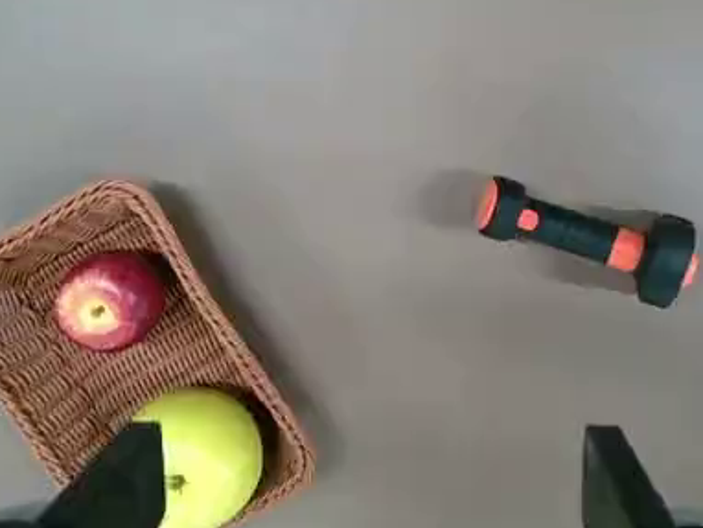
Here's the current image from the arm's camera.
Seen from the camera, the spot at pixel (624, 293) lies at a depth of 0.614 m.
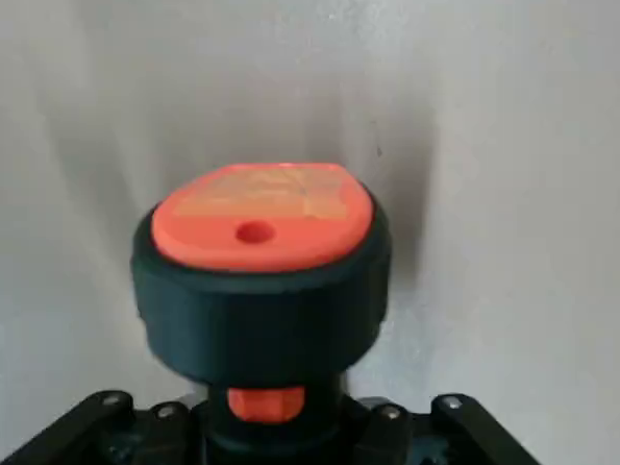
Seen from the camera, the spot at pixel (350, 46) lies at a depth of 0.130 m.
